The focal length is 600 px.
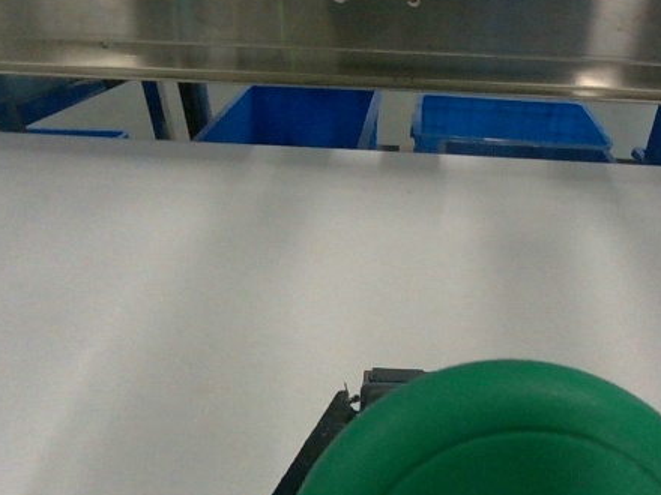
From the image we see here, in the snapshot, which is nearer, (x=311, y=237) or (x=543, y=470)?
(x=543, y=470)

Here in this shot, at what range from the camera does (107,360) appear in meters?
0.40

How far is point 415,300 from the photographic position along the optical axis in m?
0.42

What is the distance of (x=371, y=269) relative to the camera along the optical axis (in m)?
0.45

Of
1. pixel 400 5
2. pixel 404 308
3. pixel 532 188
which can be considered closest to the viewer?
pixel 404 308

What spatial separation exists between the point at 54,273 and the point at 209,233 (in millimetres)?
118

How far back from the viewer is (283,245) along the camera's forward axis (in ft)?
1.59

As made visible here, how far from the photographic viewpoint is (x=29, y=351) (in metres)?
0.41

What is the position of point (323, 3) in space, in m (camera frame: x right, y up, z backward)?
(-0.004, 0.190, -0.476)

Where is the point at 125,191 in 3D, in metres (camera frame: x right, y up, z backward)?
(-0.183, 0.050, -0.561)

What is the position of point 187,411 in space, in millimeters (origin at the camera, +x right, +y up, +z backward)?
(-84, -97, -357)

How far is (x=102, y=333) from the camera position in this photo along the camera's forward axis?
0.42m

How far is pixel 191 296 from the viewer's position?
0.44 metres

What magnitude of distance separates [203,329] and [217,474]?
11.5cm

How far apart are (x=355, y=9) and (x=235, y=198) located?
0.617 feet

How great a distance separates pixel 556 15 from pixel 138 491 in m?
0.43

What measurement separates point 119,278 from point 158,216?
80 millimetres

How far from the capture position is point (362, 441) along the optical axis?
2.79 inches

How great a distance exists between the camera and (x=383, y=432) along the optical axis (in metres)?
0.07

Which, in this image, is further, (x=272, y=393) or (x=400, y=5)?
(x=400, y=5)

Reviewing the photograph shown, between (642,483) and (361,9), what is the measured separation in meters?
0.46

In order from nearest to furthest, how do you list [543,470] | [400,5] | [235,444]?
[543,470], [235,444], [400,5]
